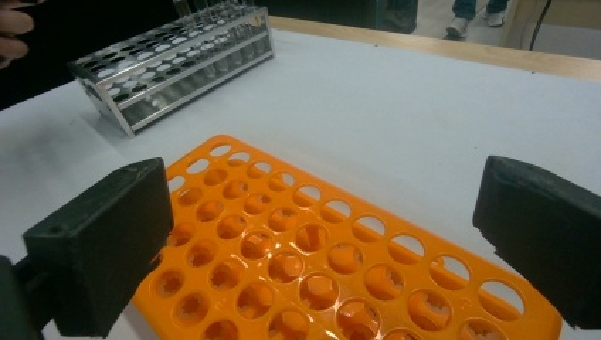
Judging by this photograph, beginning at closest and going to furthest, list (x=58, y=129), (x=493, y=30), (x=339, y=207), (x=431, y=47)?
1. (x=339, y=207)
2. (x=58, y=129)
3. (x=431, y=47)
4. (x=493, y=30)

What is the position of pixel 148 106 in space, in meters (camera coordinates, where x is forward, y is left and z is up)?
(0.368, 0.182, 0.075)

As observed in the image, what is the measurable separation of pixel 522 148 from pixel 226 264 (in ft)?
0.859

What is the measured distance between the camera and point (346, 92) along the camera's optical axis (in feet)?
1.219

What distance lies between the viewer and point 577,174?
9.27 inches

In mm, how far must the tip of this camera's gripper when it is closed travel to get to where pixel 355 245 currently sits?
65

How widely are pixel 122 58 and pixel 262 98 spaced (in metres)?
0.169

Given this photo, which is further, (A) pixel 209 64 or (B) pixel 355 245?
(A) pixel 209 64

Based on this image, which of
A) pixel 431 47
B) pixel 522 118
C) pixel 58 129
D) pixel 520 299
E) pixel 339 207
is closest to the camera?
pixel 520 299

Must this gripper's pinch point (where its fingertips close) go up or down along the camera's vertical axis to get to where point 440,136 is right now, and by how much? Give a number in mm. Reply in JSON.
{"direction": "up", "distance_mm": 38}

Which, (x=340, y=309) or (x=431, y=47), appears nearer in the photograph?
(x=340, y=309)

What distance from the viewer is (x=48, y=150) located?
369 mm

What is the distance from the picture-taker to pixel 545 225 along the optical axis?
0.219 feet

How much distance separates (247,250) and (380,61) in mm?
342

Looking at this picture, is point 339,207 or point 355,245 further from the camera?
point 339,207

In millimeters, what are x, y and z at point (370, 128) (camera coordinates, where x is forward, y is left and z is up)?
(315, -72, 42)

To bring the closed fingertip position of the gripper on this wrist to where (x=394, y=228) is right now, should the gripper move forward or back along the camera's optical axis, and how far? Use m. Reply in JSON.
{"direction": "forward", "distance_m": 0.055}

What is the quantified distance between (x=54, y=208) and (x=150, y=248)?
0.965 feet

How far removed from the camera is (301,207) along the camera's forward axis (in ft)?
0.614

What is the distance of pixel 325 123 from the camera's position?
1.086 ft

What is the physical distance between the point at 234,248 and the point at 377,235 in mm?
79

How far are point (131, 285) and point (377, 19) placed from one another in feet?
5.914

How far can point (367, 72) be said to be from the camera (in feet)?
1.312

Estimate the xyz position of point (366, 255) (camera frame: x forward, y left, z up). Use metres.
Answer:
(0.159, -0.034, -0.044)

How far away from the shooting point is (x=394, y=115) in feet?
1.067

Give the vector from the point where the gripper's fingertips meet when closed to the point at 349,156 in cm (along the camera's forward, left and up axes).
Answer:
(17.6, -3.7, 1.9)

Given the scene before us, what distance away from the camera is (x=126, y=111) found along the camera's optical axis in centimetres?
35.2
